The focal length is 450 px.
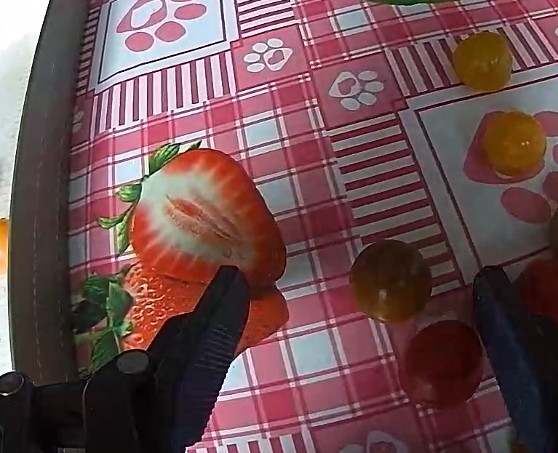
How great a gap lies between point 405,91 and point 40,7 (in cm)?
20.8

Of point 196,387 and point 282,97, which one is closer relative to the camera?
point 196,387

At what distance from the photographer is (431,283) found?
0.12 metres

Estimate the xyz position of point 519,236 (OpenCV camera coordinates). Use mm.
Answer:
(73, 5, 124)

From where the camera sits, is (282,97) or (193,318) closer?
(193,318)

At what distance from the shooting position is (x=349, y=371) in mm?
123

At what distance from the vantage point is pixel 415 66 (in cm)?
15.4

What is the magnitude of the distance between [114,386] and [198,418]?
1.9 cm

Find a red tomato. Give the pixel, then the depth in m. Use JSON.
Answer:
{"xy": [444, 363], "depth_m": 0.107}

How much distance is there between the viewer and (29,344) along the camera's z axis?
0.387 ft

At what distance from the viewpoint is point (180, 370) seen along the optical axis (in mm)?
84

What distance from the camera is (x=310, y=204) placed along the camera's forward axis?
5.70 inches

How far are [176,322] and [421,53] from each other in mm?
130

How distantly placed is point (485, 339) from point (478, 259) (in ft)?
0.10

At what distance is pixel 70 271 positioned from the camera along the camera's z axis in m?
0.16

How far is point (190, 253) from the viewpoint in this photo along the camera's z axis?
14.8 cm

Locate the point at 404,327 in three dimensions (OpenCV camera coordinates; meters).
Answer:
(0.035, 0.030, 0.124)

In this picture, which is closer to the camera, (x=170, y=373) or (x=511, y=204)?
(x=170, y=373)

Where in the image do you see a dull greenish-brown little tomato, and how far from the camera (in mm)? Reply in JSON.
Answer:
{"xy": [391, 279], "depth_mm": 113}
